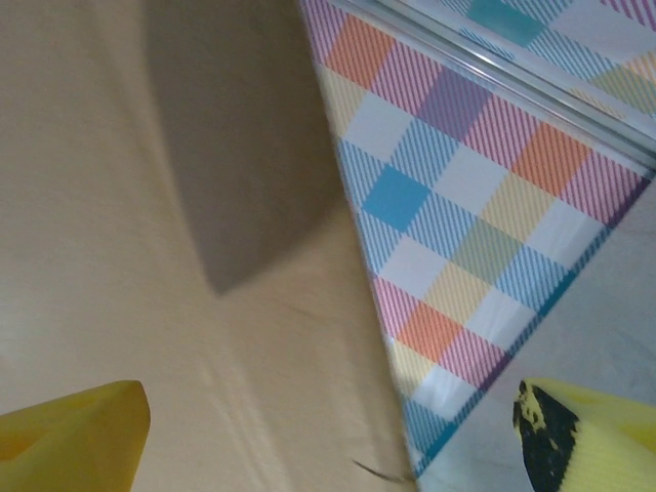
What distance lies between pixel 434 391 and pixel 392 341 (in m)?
0.12

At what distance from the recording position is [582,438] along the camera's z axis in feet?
0.23

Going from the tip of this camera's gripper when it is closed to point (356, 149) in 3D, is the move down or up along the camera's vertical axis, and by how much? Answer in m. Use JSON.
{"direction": "up", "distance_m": 0.202}

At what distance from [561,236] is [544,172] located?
0.11 metres

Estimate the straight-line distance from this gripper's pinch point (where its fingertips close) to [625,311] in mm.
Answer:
516

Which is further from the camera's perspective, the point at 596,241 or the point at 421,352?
the point at 421,352

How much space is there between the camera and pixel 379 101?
66.2cm

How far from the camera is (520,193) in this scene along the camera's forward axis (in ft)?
2.13

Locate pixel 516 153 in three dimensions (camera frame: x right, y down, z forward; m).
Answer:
(0.308, -0.150, 0.639)

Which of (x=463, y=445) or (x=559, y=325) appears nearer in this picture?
(x=559, y=325)

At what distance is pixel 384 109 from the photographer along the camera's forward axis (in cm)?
66.3

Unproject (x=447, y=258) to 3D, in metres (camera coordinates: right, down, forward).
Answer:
(0.214, 0.019, 0.693)

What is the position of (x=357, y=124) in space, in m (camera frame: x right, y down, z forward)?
(0.057, -0.207, 0.676)

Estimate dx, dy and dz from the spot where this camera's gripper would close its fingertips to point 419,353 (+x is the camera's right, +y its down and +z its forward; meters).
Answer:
(0.175, 0.158, 0.644)

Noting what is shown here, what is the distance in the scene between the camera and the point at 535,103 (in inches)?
23.96

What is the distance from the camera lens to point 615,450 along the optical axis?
63mm

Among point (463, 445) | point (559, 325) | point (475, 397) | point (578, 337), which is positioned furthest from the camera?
point (475, 397)

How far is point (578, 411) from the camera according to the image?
7.2cm

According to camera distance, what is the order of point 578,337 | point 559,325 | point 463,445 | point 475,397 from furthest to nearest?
point 475,397
point 463,445
point 559,325
point 578,337

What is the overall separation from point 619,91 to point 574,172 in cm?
15.9

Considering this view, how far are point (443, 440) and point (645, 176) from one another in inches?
22.23

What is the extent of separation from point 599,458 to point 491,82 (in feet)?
2.17

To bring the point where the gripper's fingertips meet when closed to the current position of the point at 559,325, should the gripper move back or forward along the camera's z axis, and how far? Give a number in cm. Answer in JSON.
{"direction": "forward", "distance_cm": 48.2}

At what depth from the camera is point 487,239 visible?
67.4 centimetres

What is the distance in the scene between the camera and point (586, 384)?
1.502ft

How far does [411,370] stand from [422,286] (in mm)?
164

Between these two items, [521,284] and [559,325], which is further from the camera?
[521,284]
